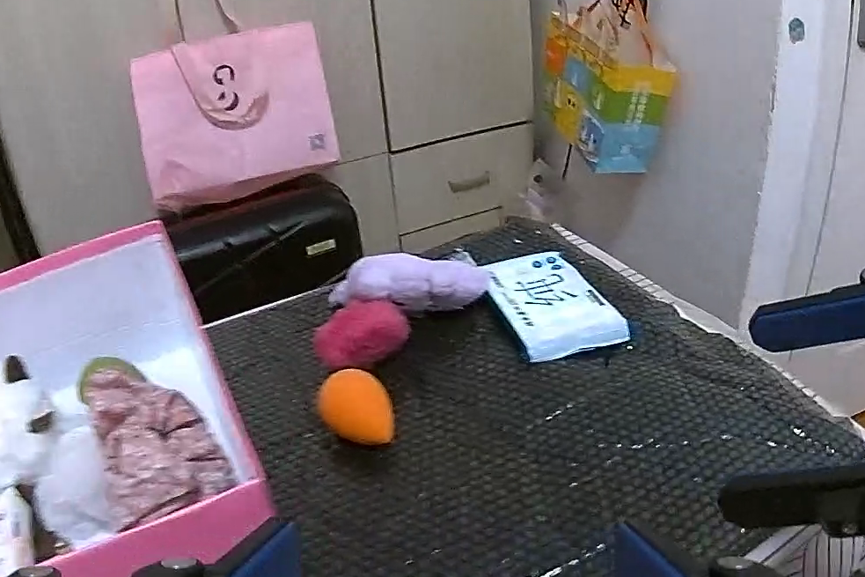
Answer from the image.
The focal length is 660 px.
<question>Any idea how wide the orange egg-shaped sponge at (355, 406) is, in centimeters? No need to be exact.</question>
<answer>4 centimeters</answer>
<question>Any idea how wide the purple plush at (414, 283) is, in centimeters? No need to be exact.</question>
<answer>4 centimeters</answer>
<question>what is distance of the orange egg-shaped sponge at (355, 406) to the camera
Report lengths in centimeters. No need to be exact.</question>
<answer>38 centimeters</answer>
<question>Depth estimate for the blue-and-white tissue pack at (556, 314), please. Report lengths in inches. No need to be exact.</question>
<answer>18 inches</answer>
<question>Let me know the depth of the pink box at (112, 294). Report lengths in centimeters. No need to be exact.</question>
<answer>42 centimeters</answer>
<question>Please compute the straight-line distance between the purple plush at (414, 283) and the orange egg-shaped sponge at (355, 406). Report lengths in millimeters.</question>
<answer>112 millimeters</answer>
